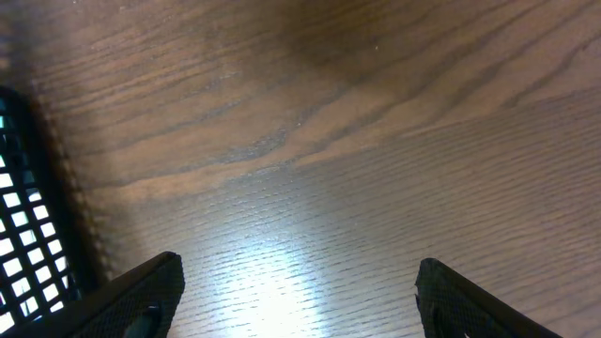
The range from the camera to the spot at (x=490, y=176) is 20.2 cm.
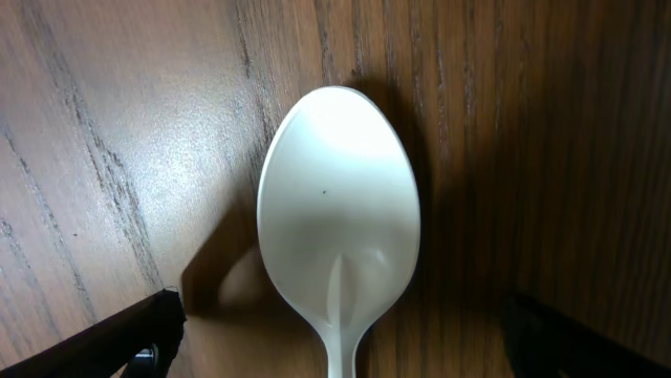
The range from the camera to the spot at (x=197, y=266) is 9.4 cm.
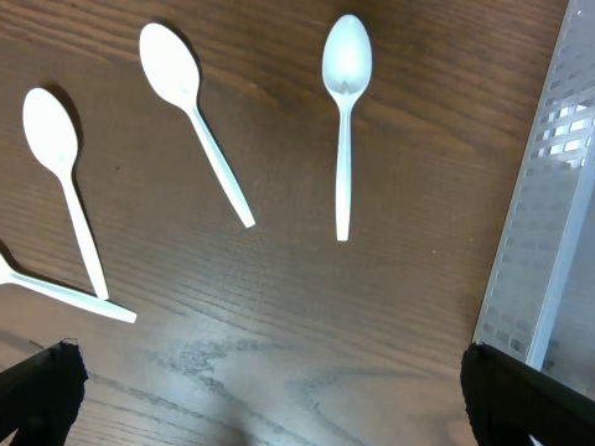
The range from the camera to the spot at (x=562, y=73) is 30.7 cm.
